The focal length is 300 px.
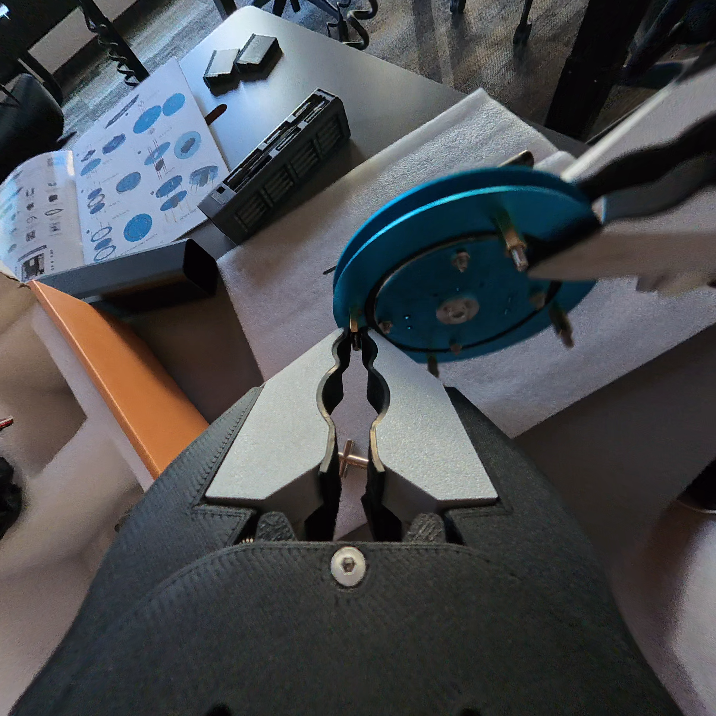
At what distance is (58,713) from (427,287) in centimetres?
13.9

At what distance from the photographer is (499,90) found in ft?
3.887

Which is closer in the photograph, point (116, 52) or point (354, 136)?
point (354, 136)

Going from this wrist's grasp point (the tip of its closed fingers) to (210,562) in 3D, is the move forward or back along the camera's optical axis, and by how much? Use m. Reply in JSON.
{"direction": "back", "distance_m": 0.102}

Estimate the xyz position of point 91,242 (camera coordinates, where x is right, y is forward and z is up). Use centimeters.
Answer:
(-32.6, 36.8, 14.2)

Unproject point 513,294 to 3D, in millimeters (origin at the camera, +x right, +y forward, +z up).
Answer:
(71, 136, 29)

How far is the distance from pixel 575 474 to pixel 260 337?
254 mm

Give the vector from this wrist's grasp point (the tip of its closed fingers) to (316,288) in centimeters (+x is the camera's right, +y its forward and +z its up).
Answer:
(-3.7, 11.8, 4.9)

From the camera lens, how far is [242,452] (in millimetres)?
75

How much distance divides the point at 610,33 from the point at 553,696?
789mm

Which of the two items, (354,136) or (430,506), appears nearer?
(430,506)

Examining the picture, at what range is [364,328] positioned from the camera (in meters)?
0.141

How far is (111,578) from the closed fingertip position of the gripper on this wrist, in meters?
0.121

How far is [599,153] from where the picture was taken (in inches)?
4.28

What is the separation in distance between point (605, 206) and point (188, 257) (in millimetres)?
293

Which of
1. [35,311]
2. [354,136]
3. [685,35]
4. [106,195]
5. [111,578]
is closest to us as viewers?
[111,578]

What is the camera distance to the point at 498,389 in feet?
0.689

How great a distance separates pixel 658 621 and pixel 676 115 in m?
0.245

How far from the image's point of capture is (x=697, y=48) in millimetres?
1014

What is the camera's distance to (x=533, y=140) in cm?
26.1

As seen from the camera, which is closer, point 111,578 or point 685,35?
point 111,578

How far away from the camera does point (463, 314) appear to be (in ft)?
0.486

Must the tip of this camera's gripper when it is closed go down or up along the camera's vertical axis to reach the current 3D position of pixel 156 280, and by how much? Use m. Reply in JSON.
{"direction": "up", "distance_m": 0.055}

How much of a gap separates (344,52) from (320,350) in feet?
1.476

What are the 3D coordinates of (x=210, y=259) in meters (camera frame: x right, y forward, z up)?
(-0.147, 0.299, 0.098)

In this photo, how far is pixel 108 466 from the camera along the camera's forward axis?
8.12 inches

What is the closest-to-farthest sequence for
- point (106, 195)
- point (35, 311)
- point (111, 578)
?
point (111, 578), point (35, 311), point (106, 195)
